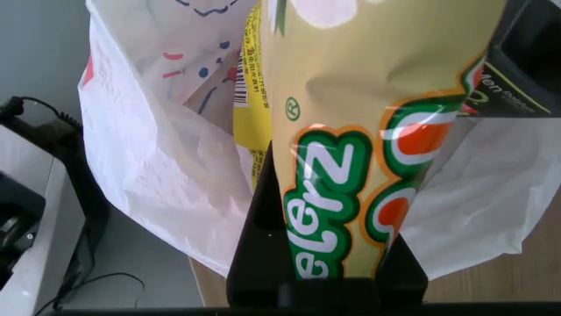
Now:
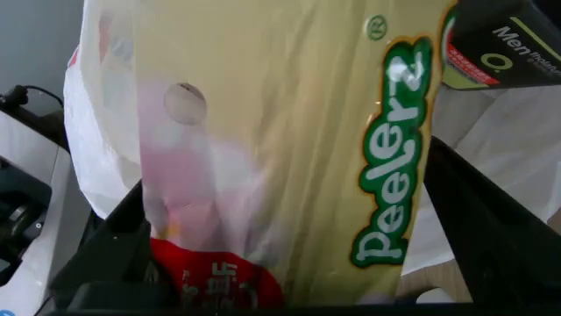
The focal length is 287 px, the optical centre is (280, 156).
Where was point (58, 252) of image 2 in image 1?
[49, 264]
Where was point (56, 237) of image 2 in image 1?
[48, 248]
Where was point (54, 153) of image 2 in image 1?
[49, 164]
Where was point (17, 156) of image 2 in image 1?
[8, 167]
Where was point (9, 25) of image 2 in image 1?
[5, 36]
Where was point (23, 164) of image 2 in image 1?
[16, 175]
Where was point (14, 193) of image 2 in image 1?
[6, 204]
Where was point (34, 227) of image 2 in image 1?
[25, 238]
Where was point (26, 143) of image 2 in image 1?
[19, 154]
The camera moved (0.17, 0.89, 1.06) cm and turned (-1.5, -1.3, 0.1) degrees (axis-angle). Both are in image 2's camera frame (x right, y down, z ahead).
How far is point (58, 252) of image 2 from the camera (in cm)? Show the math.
In image 1: (49, 264)
Lens distortion: small
With the camera's turn undone = (49, 264) rotated by (1.5, 1.3, -0.1) degrees = (62, 254)
Shift in x = 62 - 58 = 4 px, too small to triangulate
Depth by eye ≈ 65.3 cm
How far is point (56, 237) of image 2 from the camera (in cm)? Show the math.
In image 1: (48, 248)
Lens distortion: small
With the camera's turn undone = (48, 248) rotated by (1.5, 1.3, -0.1) degrees = (60, 239)
Shift in x = 60 - 56 = 4 px, too small to triangulate
Depth by eye ≈ 64.4 cm
